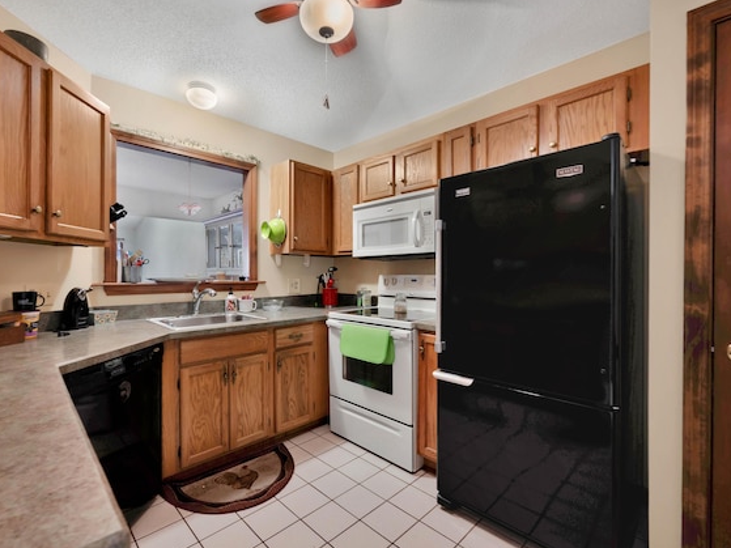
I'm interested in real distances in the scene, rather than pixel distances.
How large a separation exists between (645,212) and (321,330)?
2.04m

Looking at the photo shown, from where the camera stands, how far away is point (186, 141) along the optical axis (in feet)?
8.16

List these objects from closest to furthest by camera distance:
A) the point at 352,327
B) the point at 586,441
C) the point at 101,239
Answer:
the point at 586,441 → the point at 101,239 → the point at 352,327

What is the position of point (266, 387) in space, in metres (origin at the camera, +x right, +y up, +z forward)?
(-0.68, -0.77, 2.28)

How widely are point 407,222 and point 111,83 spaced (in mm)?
2156

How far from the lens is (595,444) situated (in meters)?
1.33

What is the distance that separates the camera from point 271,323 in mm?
2262

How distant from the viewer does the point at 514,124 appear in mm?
2093

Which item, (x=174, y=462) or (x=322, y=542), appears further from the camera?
(x=174, y=462)

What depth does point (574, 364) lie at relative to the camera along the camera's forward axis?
1.38 meters

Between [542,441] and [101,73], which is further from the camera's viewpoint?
[101,73]

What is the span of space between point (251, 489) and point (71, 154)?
6.41 feet

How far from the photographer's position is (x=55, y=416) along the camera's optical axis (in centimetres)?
72

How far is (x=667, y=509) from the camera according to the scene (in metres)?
1.26

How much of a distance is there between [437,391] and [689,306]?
1.10 m

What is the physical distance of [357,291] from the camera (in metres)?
3.27

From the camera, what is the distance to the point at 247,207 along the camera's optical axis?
9.60 ft

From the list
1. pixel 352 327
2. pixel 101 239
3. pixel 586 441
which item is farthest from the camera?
pixel 352 327

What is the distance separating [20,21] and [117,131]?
2.07ft

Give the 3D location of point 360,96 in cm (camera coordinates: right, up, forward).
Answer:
(-5, 126, 243)

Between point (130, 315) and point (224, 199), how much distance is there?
126 inches

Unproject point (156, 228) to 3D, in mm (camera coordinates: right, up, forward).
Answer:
(-3073, 667, 4839)

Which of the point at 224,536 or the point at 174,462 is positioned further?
the point at 174,462
